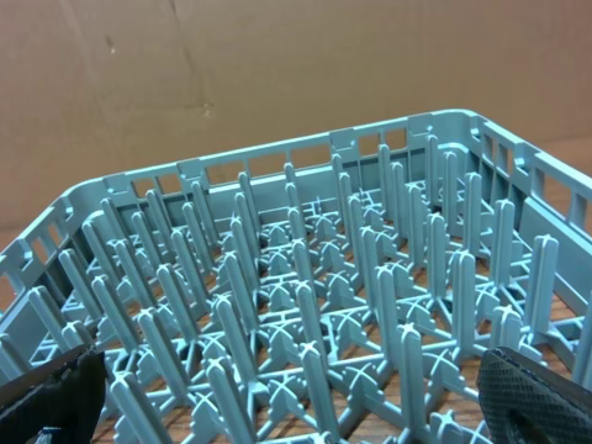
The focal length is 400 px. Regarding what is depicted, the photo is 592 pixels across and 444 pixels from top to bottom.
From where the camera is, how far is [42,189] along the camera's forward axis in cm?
63.6

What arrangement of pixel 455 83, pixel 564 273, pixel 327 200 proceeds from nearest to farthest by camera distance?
pixel 564 273 → pixel 327 200 → pixel 455 83

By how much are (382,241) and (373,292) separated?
106 mm

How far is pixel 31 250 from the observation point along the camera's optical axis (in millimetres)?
381

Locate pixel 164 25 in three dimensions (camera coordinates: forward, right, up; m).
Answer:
(0.516, -0.172, 0.257)

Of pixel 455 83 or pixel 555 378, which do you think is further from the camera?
pixel 455 83

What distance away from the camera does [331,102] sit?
1.853 ft

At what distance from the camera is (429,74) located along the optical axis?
54.5cm

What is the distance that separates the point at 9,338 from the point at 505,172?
1.502 feet

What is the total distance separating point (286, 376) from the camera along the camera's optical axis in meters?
0.284

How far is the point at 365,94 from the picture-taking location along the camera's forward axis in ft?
1.833

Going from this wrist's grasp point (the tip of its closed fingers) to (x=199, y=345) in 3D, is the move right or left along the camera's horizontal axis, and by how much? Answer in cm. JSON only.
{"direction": "left", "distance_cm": 8.0}

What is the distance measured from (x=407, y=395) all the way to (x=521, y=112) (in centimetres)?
50.1

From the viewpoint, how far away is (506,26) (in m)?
0.516

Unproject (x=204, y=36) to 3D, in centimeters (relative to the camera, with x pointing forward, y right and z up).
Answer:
(52.3, -12.1, 24.5)

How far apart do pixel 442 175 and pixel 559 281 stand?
0.194m

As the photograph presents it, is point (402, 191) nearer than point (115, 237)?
Yes

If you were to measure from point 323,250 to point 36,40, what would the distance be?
47.9 cm

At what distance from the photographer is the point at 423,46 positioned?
0.528m

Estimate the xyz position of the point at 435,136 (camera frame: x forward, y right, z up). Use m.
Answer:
(0.480, 0.168, 0.103)

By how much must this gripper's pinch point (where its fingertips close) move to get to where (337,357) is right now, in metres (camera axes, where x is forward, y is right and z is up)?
(0.206, 0.032, -0.067)

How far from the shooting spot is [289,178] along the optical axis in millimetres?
487

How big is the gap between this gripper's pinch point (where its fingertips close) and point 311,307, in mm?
184

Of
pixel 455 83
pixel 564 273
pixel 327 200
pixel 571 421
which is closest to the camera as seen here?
pixel 571 421

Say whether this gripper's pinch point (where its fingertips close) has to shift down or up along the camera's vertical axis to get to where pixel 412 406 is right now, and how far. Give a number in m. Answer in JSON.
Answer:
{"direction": "down", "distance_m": 0.071}

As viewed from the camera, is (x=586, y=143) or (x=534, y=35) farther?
(x=586, y=143)

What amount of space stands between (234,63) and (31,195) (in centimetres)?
40.1
